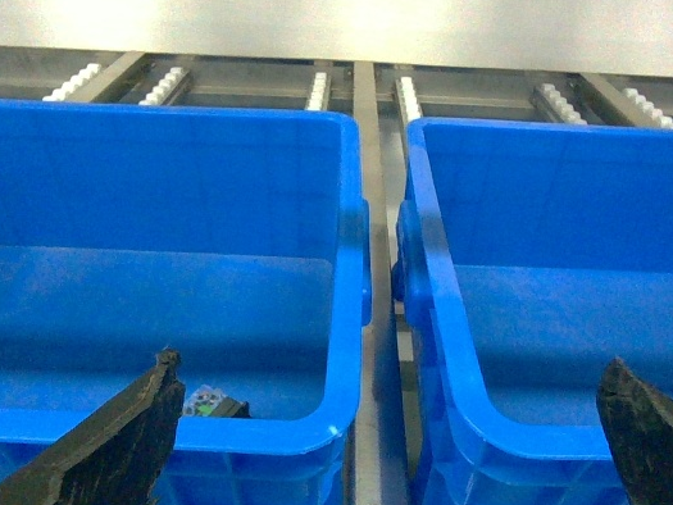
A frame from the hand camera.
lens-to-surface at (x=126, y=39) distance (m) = 1.015
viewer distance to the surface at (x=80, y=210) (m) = 0.510
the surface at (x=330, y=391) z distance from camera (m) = 0.218
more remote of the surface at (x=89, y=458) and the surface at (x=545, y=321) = surface at (x=545, y=321)
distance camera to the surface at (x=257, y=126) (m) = 0.445
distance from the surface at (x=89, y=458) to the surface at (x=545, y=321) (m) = 0.475
